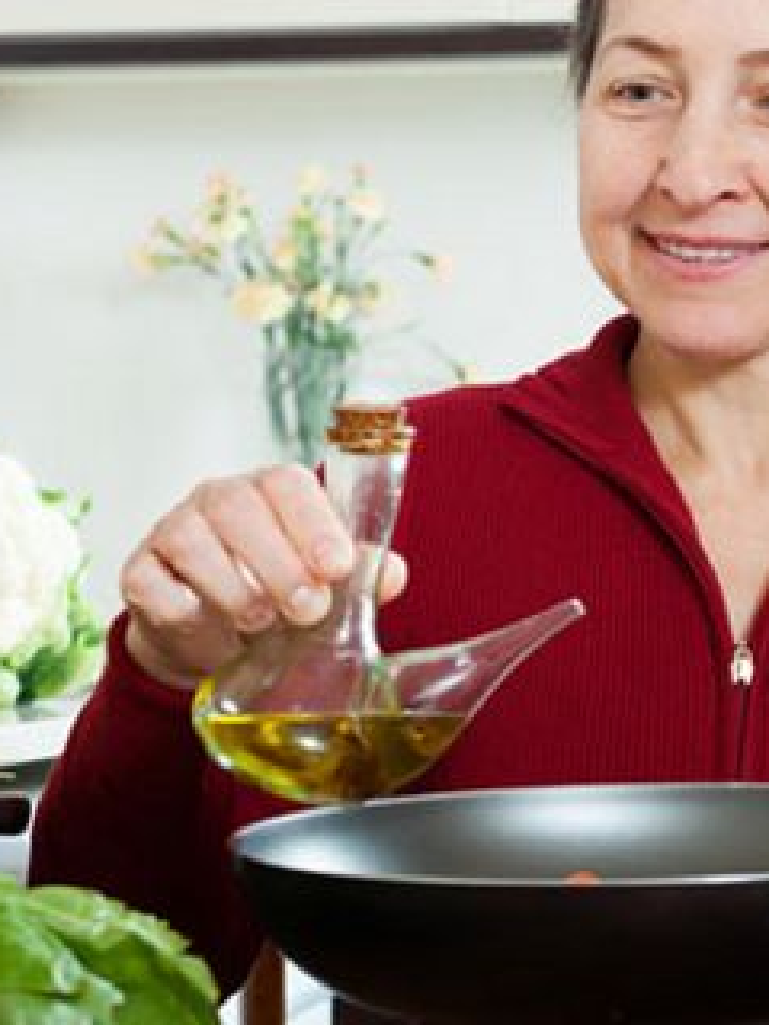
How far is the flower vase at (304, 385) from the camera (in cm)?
297.1
